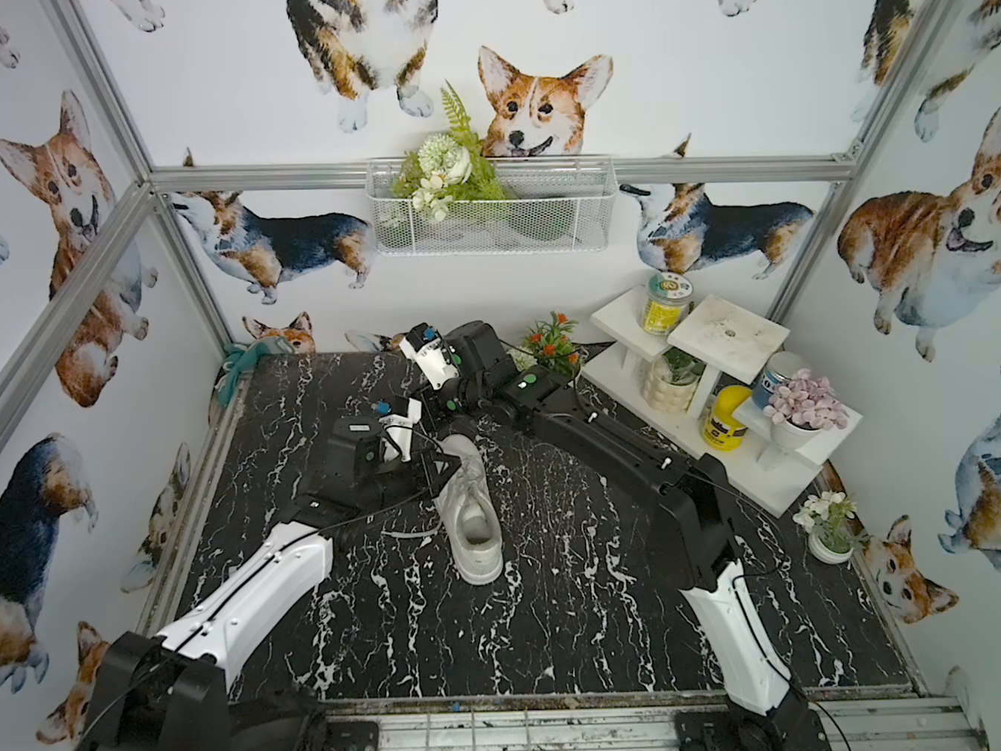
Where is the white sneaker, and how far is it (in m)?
(468, 501), 0.899 m
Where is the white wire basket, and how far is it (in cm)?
(577, 208), 87.0 cm
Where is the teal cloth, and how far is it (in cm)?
(240, 357), 120.7 cm
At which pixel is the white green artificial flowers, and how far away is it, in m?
(449, 166), 0.792 m
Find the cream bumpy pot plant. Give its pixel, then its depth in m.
(668, 387), 1.069 m
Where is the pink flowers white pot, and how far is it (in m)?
(807, 404), 0.804 m
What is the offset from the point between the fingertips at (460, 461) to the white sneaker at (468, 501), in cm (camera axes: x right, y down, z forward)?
1.1, 7.4, 7.8
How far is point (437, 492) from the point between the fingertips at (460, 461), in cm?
10.7
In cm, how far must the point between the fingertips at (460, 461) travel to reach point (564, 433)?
22.5
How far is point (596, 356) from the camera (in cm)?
122.1
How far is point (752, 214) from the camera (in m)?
1.039
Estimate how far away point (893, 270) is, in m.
0.901
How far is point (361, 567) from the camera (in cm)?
93.0
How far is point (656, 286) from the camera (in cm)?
100.4
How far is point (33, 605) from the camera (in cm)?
68.8
